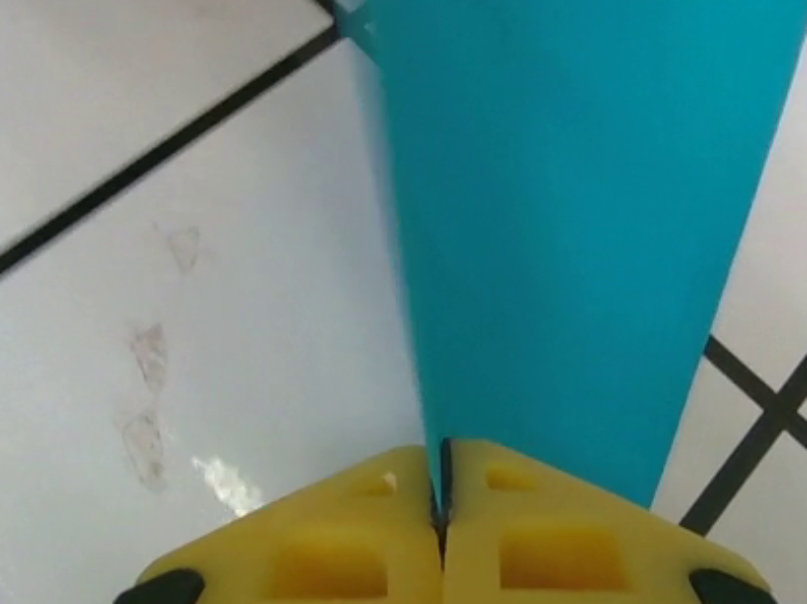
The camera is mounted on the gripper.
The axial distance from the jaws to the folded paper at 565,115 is 6.3 cm.
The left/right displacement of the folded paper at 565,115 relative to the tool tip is 2.3 cm to the right.
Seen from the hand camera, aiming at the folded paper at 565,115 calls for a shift up.
